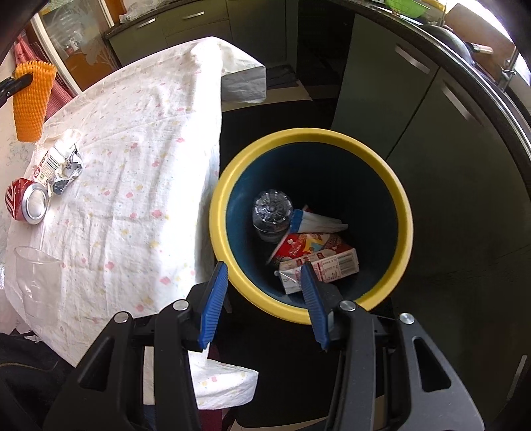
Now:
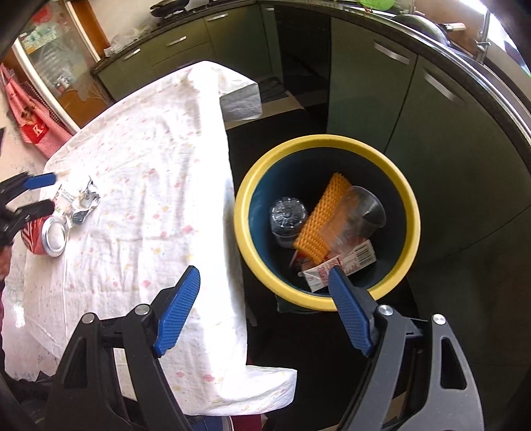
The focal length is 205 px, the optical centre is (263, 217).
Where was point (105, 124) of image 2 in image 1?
[102, 91]
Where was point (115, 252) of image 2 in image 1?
[87, 227]
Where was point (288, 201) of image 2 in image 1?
[275, 195]
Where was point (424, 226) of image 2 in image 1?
[416, 242]
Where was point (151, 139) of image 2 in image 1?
[141, 112]
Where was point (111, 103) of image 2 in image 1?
[113, 70]
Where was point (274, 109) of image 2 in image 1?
[280, 97]
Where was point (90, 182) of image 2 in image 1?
[74, 151]
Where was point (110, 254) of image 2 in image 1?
[82, 229]
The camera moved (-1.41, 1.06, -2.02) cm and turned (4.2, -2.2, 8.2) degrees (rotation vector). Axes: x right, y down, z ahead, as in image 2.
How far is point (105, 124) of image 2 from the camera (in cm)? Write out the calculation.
Same point in image 1: (102, 91)
Lens distortion: too large to triangulate
Depth by eye ≈ 33.7 cm
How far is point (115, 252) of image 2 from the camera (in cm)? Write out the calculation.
Same point in image 1: (87, 227)
Lens distortion: too large to triangulate
Depth by eye ≈ 19.5 cm
